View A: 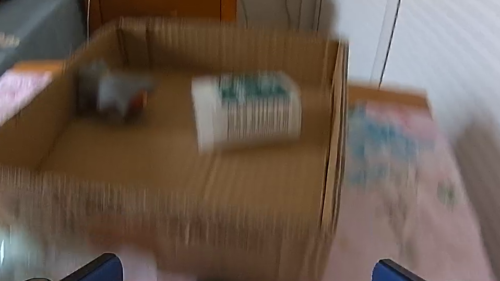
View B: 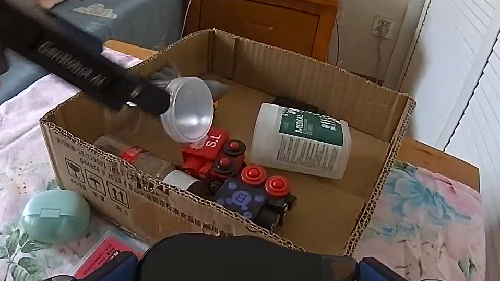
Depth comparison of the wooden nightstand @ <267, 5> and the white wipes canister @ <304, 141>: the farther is the wooden nightstand.
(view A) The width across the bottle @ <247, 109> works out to 8.4 cm.
